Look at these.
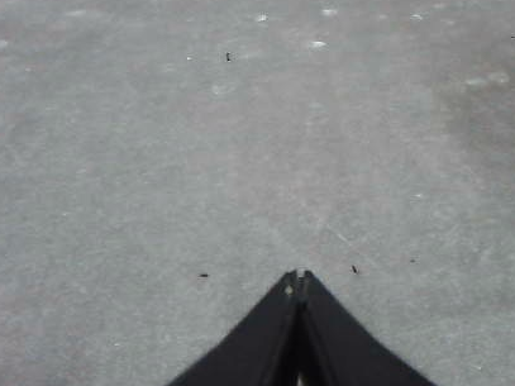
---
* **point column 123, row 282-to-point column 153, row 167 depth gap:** 0.072 meters
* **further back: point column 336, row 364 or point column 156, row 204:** Point column 156, row 204
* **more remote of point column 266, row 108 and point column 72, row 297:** Point column 266, row 108
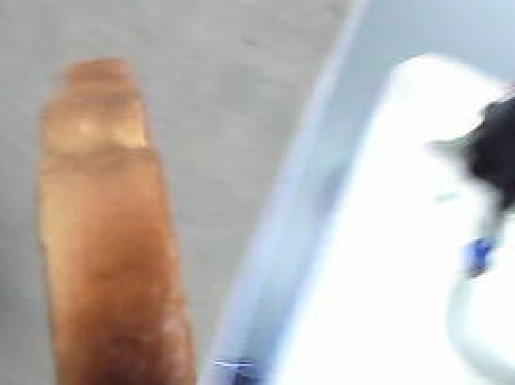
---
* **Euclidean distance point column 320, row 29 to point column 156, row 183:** 0.436 meters
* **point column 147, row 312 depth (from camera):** 0.097 meters
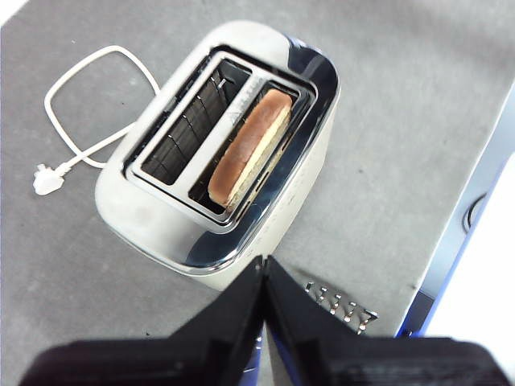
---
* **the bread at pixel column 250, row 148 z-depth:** 0.276 meters
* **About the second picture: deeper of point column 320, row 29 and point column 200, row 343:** Point column 320, row 29
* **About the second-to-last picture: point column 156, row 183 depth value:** 0.104 meters
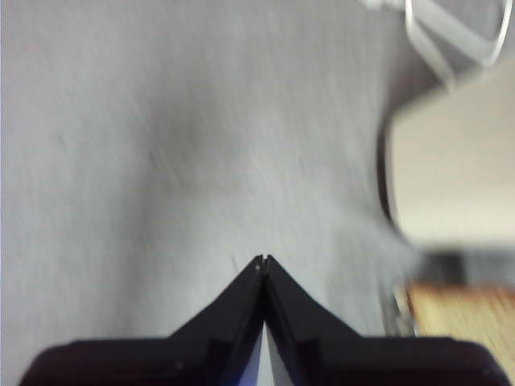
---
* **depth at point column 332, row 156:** 0.383 meters
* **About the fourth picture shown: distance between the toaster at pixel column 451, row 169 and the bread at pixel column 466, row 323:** 0.143 meters
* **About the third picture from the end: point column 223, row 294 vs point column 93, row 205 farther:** Point column 223, row 294
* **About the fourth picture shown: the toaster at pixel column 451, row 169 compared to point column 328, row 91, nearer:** The toaster at pixel column 451, row 169
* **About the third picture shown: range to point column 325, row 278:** 0.463 meters
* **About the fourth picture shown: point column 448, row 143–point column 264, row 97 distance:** 0.175 meters
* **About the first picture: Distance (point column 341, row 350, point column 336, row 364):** 0.004 meters
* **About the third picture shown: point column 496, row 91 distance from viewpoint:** 0.539 meters
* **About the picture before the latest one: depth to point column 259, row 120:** 0.284 meters
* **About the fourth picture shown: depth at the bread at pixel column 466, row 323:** 0.330 meters
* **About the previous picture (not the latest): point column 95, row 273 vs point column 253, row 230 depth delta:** 0.174 meters
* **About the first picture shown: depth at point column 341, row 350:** 0.093 meters
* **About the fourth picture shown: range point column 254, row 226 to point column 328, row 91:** 0.169 meters
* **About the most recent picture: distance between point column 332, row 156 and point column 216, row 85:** 0.139 meters
